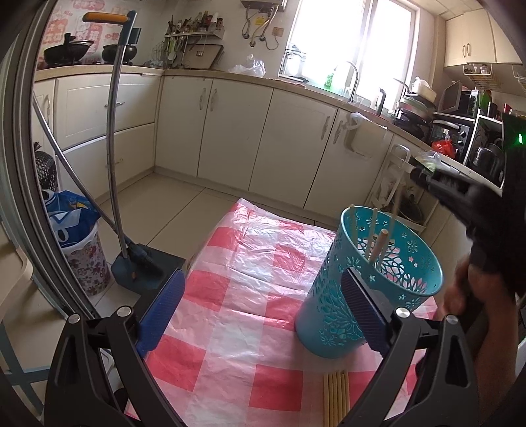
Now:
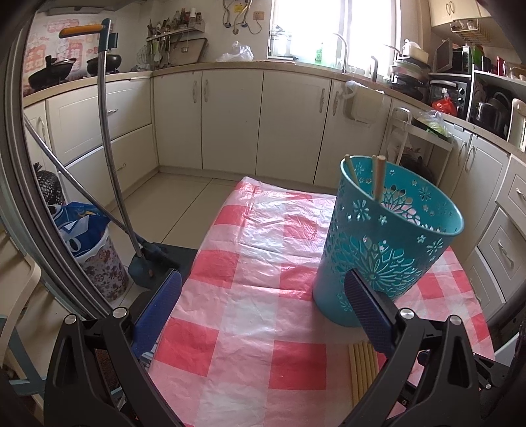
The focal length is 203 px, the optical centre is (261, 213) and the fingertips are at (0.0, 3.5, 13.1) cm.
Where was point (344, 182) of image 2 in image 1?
[341, 236]
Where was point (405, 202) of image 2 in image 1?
[393, 251]
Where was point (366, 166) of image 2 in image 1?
[362, 216]
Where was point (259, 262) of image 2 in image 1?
[247, 289]
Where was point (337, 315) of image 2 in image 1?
[316, 347]
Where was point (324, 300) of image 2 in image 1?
[306, 333]
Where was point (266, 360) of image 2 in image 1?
[247, 382]
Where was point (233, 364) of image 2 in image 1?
[217, 383]
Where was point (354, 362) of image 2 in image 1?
[327, 390]
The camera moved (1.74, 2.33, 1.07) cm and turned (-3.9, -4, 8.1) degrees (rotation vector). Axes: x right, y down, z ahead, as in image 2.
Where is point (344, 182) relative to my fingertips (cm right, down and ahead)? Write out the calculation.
Same point in image 1: (341, 236)
Lens distortion: too large to triangulate
Estimated depth ≈ 15.0 cm
Right of the camera ≈ 6.5 cm
Down from the camera ≈ -2.4 cm
Offset = (right, down, depth) - fingertips = (6.5, -2.4, 15.0) - (0.0, 3.5, 13.1) = (6.5, -5.9, 1.9) cm
Between the fingers? no
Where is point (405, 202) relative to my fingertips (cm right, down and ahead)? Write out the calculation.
Same point in image 1: (393, 251)
Lens distortion: too large to triangulate
Estimated depth ≈ 20.0 cm
Right of the camera ≈ 17.4 cm
Down from the camera ≈ -1.3 cm
Offset = (right, down, depth) - fingertips = (17.4, -1.3, 20.0) - (0.0, 3.5, 13.1) = (17.4, -4.8, 6.9) cm
Between the fingers? no
